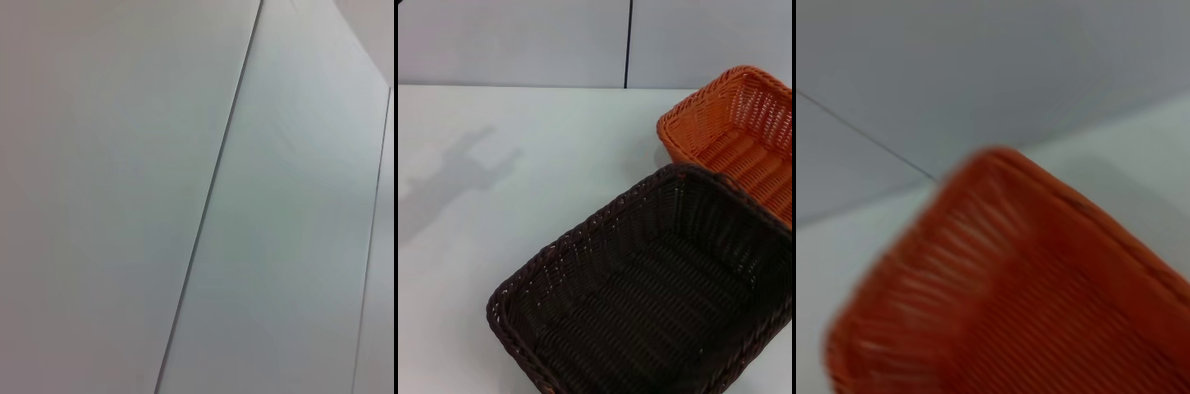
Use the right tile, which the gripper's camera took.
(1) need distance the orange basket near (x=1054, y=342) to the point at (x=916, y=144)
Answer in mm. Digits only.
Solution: 222
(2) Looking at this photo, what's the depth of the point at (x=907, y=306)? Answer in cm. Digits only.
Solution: 55.3
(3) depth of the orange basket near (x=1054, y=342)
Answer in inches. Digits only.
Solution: 20.8
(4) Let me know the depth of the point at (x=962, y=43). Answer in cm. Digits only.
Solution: 47.8
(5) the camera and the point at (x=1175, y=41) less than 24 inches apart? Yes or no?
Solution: Yes
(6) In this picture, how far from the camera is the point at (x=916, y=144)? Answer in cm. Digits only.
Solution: 61.5
